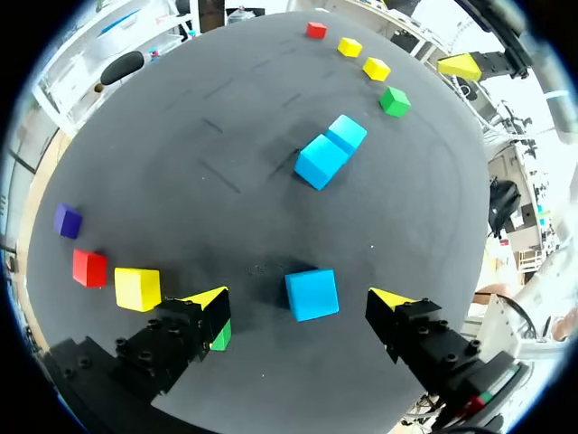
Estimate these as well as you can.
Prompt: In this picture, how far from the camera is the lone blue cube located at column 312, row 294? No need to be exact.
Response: 0.12 metres

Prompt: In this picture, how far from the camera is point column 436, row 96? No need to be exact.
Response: 0.29 metres

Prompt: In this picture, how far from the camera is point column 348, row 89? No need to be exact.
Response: 0.21 metres

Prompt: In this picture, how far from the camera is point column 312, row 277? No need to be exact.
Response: 0.12 metres

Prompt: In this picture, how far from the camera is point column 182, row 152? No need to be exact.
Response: 0.15 metres

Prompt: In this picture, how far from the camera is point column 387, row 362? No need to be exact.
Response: 0.14 metres

